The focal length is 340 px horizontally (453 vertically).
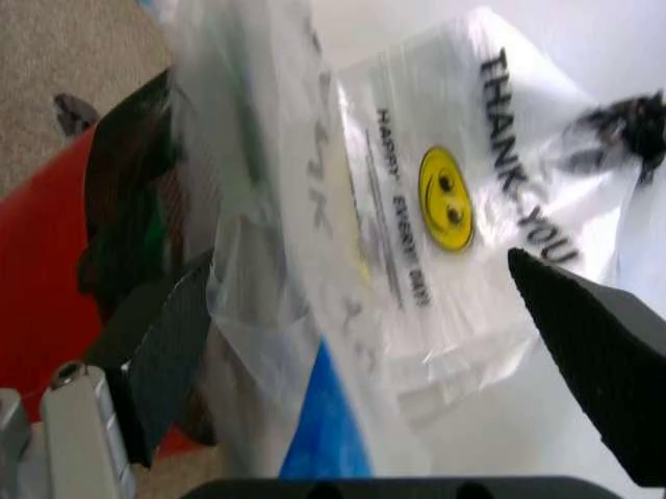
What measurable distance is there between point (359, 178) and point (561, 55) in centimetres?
30.4

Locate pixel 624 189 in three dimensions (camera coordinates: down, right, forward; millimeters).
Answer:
(-49, 313, 353)

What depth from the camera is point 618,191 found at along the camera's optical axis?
0.35 metres

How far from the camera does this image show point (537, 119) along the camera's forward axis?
1.339 ft

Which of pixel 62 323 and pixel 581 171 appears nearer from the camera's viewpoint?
pixel 62 323

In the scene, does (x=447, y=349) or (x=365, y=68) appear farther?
(x=365, y=68)

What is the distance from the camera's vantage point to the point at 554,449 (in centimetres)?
36.2

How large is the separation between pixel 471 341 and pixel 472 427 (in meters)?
0.12

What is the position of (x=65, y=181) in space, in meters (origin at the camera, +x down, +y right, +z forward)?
(-0.030, -0.149, 0.189)

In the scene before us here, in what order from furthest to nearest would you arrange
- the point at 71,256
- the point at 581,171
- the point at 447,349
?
the point at 581,171 → the point at 447,349 → the point at 71,256

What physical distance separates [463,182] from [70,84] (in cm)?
46.7

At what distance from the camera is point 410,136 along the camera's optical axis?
1.418ft

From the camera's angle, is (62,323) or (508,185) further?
(508,185)

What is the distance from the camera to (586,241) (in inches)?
13.03

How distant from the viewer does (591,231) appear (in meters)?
0.34

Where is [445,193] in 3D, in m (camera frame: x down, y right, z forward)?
(-0.055, 0.147, 0.424)

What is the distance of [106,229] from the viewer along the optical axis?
17.4cm

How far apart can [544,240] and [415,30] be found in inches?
12.31

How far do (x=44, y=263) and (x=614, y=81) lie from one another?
0.60 metres

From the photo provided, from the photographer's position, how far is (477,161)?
0.42m

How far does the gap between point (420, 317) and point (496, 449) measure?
0.15m

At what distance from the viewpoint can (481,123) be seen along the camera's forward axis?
41.8cm

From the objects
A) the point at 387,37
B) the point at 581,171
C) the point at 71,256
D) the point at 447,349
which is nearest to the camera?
the point at 71,256
